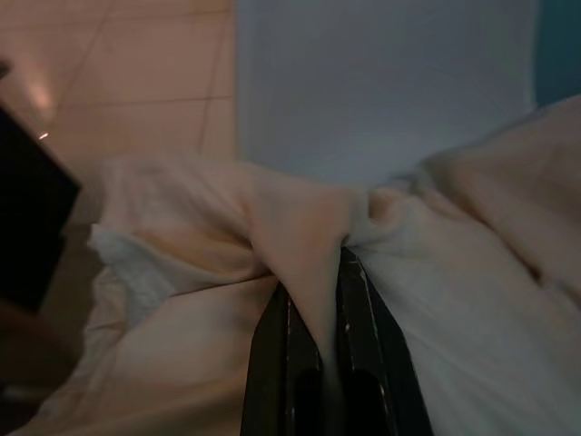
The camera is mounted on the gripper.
Q: Which is the more distant of the spot at 156,321 and the spot at 331,329? Tell me briefly.
A: That would be the spot at 156,321.
Q: How far back from the lens is the spot at 406,395? (in millimeters) A rough figure will do. Tell me briefly.
A: That's 62 mm.
Q: For this image, is the spot at 274,337 less than 30 mm away from the camera?
A: no
Q: How far into the scene is the spot at 300,320, counting from the camera? (in millimeters) A rough figure will do. Tell me briefly.
A: About 75 mm.
Q: Find the depth of the spot at 155,302. (in millimeters) A rough figure will do. Tell me briefly.
A: Its depth is about 114 mm.
Q: Tell me how far into the scene the spot at 232,280 sits, measured from the camera. (in millimeters) A rough figure will do. Tell me briefly.
A: The camera is 117 mm from the spot at 232,280.
Q: In three-dimensional space, how far apart are the spot at 406,395 and the spot at 331,329? (in millimeters) A rough figure will do. Tell me briefly.
A: 18 mm or so.
Q: Find the real distance, not the image one, between the spot at 156,321 and the spot at 232,280. (in millimeters) A rough figure will do. Tell me briefly.
A: 26 mm or so.
